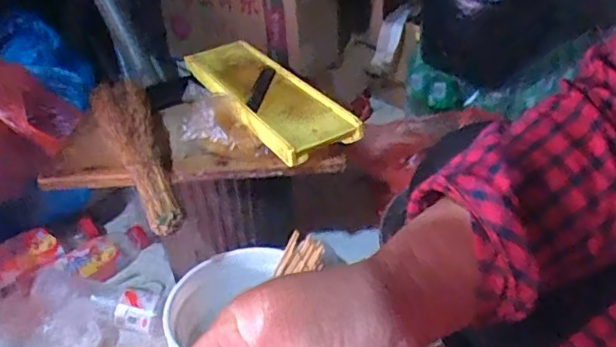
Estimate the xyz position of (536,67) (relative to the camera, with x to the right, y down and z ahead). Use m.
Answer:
(0.431, -0.199, 1.022)

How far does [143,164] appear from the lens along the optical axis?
610 mm

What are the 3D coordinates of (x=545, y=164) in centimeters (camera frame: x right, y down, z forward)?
(12.7, -0.5, 29.1)

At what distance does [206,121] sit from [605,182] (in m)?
0.45

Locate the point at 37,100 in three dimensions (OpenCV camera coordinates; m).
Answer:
(-0.409, -0.111, 0.819)

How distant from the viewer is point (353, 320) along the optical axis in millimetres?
240

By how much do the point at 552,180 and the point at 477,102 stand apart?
78.3 cm

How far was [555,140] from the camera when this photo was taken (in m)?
0.30

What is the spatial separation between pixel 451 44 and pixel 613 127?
0.76m

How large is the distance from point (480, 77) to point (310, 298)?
0.94 metres

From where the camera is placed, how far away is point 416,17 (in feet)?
3.73

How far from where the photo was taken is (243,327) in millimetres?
254

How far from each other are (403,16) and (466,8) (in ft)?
0.73

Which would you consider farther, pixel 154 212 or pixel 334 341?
pixel 154 212

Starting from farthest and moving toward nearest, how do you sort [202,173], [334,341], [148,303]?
[148,303]
[202,173]
[334,341]

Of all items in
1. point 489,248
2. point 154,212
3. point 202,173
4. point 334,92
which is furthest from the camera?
point 334,92

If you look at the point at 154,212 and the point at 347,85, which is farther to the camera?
the point at 347,85

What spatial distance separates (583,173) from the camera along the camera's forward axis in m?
0.28

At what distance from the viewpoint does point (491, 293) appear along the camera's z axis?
0.27 meters

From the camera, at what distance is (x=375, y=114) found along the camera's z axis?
1305 mm

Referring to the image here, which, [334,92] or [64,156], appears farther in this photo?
[334,92]

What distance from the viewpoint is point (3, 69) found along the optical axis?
0.77 meters

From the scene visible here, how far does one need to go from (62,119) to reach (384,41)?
65.3 cm
